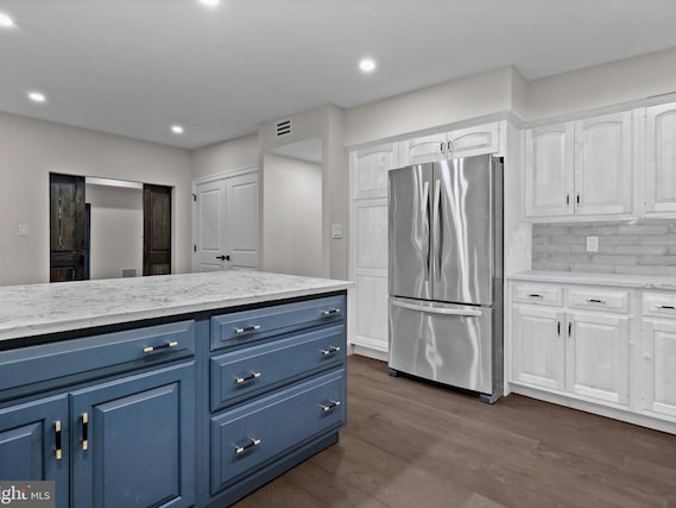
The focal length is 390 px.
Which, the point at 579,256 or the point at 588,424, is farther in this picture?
the point at 579,256

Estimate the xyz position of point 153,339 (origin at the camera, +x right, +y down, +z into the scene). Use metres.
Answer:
(-0.69, 0.32, 1.49)

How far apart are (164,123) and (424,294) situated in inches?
153

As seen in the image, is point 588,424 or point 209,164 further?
point 209,164

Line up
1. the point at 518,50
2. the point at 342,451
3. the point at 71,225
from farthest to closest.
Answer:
the point at 71,225
the point at 518,50
the point at 342,451

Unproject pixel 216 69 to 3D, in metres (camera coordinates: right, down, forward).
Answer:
(-1.03, -1.58, 3.37)

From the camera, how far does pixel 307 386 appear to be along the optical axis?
2065 mm

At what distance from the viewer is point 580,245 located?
323cm

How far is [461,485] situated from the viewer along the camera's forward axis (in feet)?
6.30

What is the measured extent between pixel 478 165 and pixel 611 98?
46.5 inches

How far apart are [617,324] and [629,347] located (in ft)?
0.54

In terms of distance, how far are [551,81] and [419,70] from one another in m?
1.12

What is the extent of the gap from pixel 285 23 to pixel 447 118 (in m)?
1.58

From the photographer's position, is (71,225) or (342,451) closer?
(342,451)

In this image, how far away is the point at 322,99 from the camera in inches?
157

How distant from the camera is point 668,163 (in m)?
2.62

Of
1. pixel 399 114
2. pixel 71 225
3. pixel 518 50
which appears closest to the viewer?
pixel 518 50

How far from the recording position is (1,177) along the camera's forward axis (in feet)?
15.2

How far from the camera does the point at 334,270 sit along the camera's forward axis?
426cm

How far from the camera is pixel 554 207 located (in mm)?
3103

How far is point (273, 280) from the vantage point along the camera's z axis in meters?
2.42

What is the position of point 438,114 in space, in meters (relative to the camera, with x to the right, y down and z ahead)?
(0.92, -1.26, 3.48)

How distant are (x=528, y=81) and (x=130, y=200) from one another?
5386 mm
